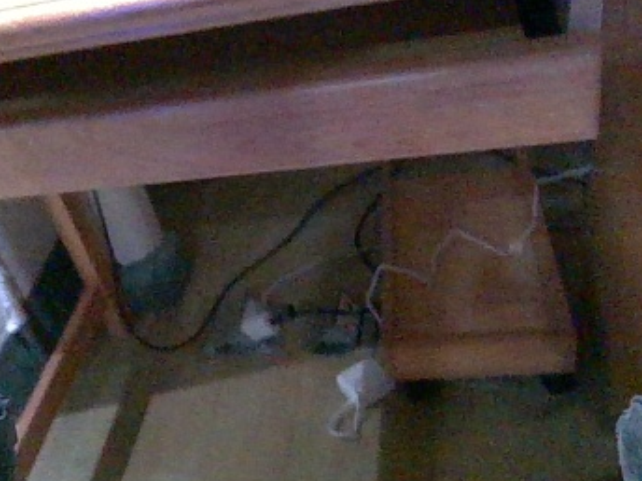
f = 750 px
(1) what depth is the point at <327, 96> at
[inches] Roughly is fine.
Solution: 14 in
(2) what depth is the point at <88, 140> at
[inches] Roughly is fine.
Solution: 16 in
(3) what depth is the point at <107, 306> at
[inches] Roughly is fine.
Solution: 55 in
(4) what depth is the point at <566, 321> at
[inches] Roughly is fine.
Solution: 43 in
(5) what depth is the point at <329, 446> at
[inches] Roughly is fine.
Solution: 44 in
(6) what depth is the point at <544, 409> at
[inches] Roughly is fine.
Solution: 43 in
